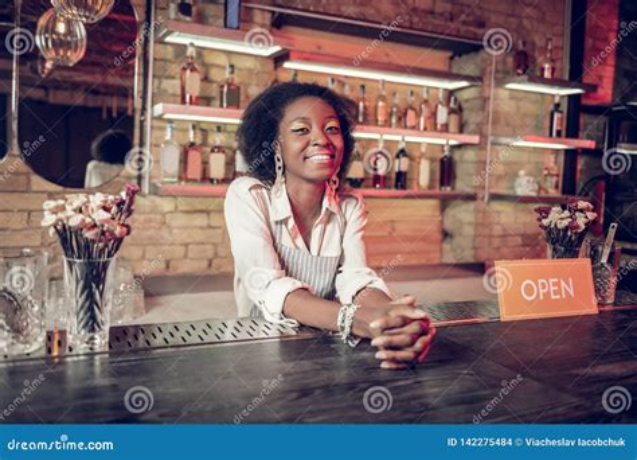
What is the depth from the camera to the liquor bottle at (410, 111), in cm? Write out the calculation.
Edge pixels: (411, 89), (411, 129)
Physical span parallel to the image plane: about 23.1 cm
Apparent span = 129 - 89 = 40 px
Focal length: about 620 px
Depth = focal length * physical span / apparent span = 620 * 23.1 / 40 = 358.1 cm
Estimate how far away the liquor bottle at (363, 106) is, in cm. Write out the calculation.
Edge pixels: (362, 83), (362, 124)
Physical span parallel to the image plane: about 22.4 cm
Apparent span = 124 - 83 = 41 px
Depth = focal length * physical span / apparent span = 620 * 22.4 / 41 = 338.7 cm
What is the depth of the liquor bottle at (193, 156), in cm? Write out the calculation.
Edge pixels: (193, 123), (193, 181)
Physical span parallel to the image plane: about 28.4 cm
Apparent span = 181 - 123 = 58 px
Depth = focal length * physical span / apparent span = 620 * 28.4 / 58 = 303.6 cm
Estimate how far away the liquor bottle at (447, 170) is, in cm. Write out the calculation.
Edge pixels: (446, 144), (446, 190)
Physical span parallel to the image plane: about 28.3 cm
Apparent span = 190 - 144 = 46 px
Depth = focal length * physical span / apparent span = 620 * 28.3 / 46 = 381.4 cm
